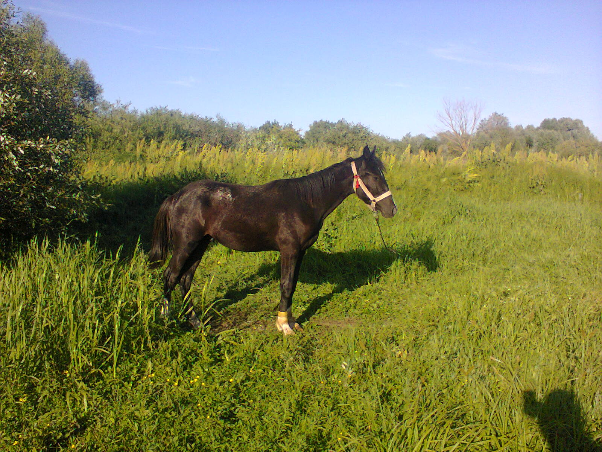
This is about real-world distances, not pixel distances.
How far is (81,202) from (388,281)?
460 cm

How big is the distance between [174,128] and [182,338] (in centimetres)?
1447

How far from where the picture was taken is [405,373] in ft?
11.5

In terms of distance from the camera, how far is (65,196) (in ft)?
17.3

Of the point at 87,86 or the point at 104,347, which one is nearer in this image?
the point at 104,347

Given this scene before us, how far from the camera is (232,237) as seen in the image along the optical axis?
4.82 metres

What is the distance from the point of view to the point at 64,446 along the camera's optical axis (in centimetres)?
278

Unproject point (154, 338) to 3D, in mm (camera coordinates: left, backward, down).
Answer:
(1440, -3887, 1100)

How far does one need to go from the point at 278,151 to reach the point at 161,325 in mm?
10739

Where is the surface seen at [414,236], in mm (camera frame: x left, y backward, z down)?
(-2207, -7742, 209)

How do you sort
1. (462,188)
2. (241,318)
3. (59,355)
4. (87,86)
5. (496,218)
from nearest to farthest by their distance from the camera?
1. (59,355)
2. (241,318)
3. (496,218)
4. (462,188)
5. (87,86)

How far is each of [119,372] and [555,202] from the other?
1114 cm

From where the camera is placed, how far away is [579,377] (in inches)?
125

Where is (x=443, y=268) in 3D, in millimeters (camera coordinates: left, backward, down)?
(-2313, -6461, 696)

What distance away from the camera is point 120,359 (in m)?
3.49

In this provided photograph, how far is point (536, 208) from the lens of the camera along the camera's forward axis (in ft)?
31.8

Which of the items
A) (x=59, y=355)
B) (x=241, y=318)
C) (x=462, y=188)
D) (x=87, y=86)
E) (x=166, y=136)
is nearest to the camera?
(x=59, y=355)

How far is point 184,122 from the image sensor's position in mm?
20438

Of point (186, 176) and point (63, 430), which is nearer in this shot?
point (63, 430)

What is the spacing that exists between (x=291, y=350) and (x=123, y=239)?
5340mm

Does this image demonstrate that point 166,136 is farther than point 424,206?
Yes

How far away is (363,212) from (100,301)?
20.2ft

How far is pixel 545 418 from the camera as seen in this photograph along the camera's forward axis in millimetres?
2877
